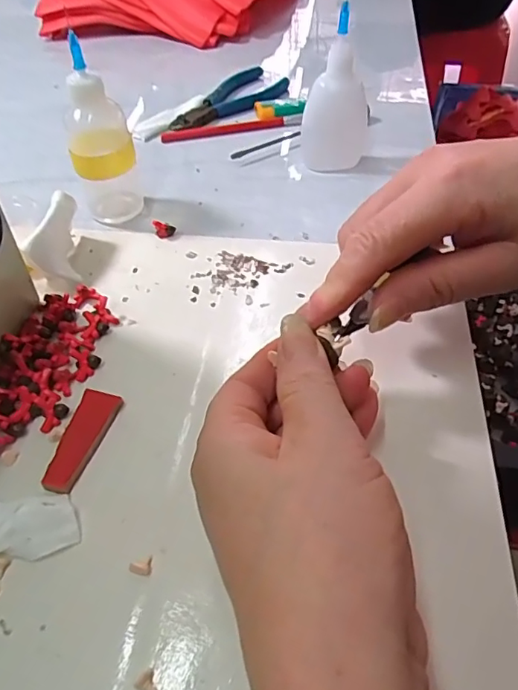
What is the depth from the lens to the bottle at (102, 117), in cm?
33.1
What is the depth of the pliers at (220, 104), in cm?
45.2
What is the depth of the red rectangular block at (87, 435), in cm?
23.7
